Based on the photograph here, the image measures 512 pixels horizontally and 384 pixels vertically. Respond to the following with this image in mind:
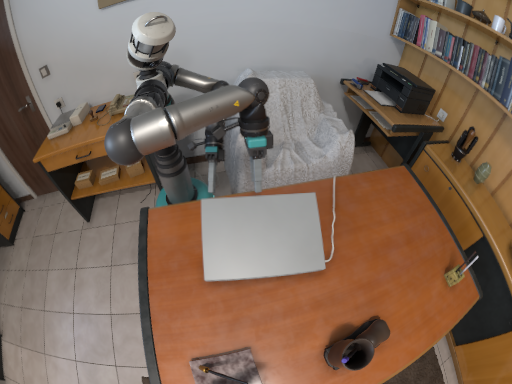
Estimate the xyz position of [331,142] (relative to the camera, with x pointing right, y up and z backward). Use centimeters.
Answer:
(47.8, 31.4, -129.0)

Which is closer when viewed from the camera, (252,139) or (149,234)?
(252,139)

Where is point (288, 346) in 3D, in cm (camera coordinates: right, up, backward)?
(8.7, -41.6, -47.5)

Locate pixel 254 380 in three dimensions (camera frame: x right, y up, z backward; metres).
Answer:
(-0.004, -0.474, -0.399)

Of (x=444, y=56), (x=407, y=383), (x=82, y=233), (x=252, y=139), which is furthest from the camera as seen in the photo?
(x=82, y=233)

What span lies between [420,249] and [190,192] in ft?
3.684

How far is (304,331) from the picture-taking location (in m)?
0.502

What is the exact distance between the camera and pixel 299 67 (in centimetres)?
143.6

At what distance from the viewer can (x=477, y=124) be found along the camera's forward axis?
91.7 centimetres

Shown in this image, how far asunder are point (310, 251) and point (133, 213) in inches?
58.74

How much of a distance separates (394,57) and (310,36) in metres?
0.920

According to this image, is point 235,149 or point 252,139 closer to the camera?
point 252,139

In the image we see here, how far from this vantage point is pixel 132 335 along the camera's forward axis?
0.992m

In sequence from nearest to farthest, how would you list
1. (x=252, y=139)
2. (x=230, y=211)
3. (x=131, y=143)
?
(x=131, y=143) < (x=252, y=139) < (x=230, y=211)

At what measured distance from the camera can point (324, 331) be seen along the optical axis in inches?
19.67

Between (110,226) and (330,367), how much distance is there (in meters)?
1.739

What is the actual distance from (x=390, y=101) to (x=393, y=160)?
2.738 feet

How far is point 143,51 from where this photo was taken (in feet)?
1.626

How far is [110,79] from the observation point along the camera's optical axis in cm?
111.3

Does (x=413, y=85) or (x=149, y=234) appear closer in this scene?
(x=149, y=234)

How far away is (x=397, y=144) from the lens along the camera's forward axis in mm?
1628

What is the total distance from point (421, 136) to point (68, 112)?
101.58 inches

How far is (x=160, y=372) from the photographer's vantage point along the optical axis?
40.0cm
